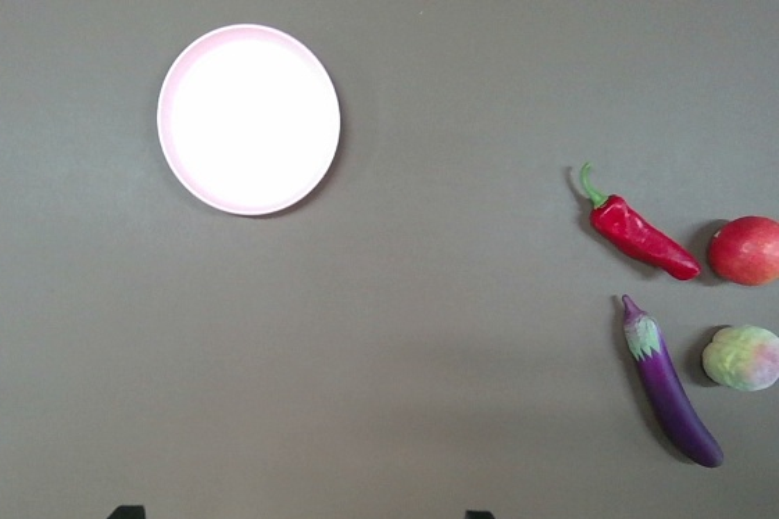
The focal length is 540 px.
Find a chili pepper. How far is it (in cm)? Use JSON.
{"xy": [617, 221], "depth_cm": 61.0}
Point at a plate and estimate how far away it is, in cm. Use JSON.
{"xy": [249, 114], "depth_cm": 59.8}
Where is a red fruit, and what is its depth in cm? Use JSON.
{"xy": [743, 250], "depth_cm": 60.0}
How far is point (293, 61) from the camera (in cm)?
58.4
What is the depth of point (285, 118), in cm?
59.9
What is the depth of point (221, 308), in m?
0.644
